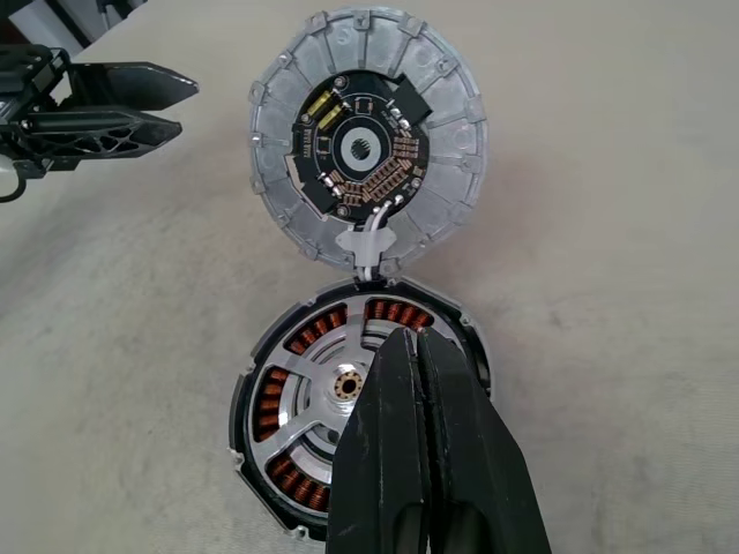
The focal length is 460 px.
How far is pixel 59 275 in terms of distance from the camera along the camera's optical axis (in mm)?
310

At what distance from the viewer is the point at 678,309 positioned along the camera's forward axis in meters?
0.151

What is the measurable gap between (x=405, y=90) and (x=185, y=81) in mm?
201

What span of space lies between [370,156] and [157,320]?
0.530ft

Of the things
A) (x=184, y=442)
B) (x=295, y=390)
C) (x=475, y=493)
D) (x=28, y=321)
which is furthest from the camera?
(x=28, y=321)

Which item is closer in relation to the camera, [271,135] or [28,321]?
[271,135]

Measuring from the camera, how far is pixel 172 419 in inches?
7.88

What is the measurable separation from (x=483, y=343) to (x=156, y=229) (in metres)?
0.242

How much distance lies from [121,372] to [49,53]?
0.186 meters

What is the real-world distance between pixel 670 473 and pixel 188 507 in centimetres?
16.3

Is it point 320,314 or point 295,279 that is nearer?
point 320,314

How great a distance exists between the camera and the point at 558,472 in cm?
13.4

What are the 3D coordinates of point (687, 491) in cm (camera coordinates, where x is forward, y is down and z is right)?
(12.1, 6.0, 8.8)

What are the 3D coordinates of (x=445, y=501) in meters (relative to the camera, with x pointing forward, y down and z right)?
(0.062, 0.032, 0.011)

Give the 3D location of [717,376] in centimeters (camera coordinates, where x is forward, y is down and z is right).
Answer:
(13.5, 3.2, 10.7)

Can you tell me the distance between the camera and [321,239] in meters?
0.163

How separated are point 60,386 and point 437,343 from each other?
9.42 inches

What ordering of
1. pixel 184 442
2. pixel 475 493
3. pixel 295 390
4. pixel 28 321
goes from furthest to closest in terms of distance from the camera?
1. pixel 28 321
2. pixel 184 442
3. pixel 295 390
4. pixel 475 493

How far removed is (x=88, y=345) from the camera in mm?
253

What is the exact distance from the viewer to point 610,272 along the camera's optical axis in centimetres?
16.8

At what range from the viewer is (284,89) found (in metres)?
0.151

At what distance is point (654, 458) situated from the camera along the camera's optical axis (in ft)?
0.420

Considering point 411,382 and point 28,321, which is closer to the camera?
point 411,382
